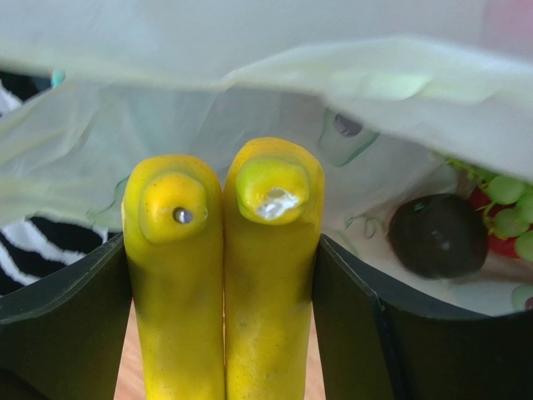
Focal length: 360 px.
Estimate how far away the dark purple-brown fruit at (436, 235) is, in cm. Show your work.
True span ≈ 5.9 cm
Edge pixels: (431, 195), (443, 278)
Span in the image = √((443 − 431)² + (278 − 195)²) = 84 px
Distance from the camera = focal length × true span ÷ span in the image = 360 × 5.9 ÷ 84 = 25.3 cm
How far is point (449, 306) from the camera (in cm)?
7.5
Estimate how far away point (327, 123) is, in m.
0.28
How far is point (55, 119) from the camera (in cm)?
29.0
